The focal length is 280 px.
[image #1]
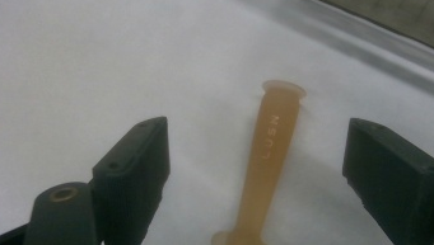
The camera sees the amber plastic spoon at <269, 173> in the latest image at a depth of 0.124 metres.
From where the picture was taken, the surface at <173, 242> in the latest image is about 0.131 metres away.
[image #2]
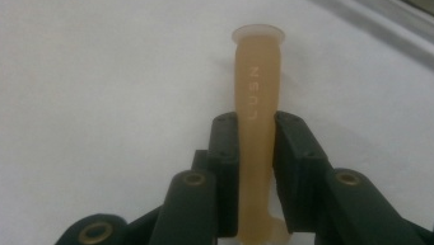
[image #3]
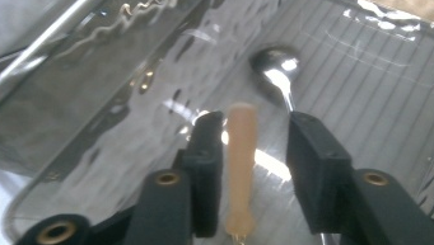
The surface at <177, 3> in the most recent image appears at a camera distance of 0.208 metres.
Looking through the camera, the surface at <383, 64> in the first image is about 0.137 metres away.
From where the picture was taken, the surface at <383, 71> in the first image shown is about 0.136 metres away.
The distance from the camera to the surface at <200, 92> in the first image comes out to 0.149 metres.
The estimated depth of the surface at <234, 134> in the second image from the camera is 0.083 metres.
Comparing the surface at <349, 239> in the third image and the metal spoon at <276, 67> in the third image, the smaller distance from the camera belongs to the surface at <349, 239> in the third image.
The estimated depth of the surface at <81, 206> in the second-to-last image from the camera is 0.125 metres.
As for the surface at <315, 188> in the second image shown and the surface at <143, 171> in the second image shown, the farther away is the surface at <143, 171> in the second image shown.
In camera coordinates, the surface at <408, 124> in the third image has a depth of 0.175 metres.
